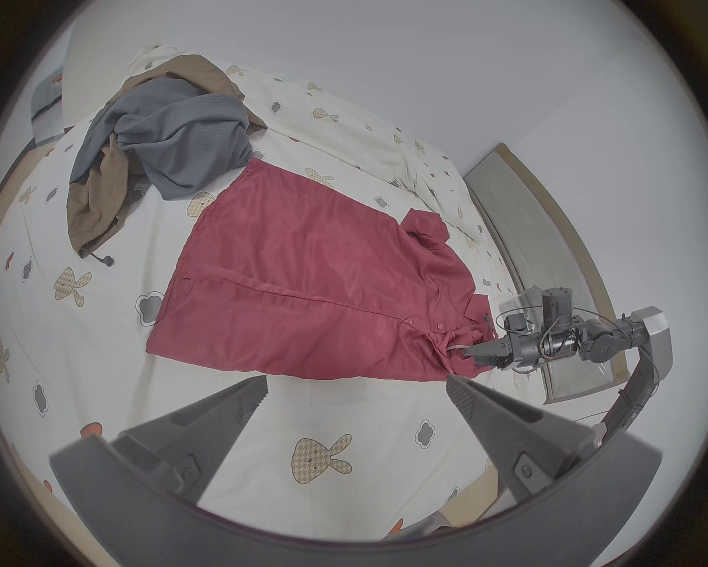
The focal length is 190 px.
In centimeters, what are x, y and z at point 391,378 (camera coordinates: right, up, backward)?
(5.6, -13.7, -26.2)

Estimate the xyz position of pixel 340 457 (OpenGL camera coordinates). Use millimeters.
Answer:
(-17, -218, -191)

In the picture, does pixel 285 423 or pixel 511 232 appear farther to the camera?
pixel 511 232

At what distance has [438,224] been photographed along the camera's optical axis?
41.1 centimetres

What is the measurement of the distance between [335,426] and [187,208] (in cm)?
38.5

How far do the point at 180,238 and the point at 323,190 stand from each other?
0.264 m

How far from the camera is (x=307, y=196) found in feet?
1.119

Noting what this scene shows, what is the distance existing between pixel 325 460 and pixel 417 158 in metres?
0.941

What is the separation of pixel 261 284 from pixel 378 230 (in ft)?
0.872

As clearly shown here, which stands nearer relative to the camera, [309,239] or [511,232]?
[309,239]

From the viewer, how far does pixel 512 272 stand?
824 mm

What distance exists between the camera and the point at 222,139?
0.733 feet

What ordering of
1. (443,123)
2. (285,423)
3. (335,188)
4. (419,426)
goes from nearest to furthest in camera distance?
(285,423) < (419,426) < (335,188) < (443,123)

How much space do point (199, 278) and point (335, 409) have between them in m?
0.230

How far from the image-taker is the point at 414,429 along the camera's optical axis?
25.2cm

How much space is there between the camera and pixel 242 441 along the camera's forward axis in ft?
0.502

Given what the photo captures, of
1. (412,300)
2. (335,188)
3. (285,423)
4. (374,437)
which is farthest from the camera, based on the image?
(335,188)

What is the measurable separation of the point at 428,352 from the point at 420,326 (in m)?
0.049

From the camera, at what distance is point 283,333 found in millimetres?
208

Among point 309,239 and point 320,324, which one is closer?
point 320,324

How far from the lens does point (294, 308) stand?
0.231m

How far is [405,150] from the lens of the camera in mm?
661

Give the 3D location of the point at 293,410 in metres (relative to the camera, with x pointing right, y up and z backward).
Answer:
(-0.070, -0.147, -0.195)
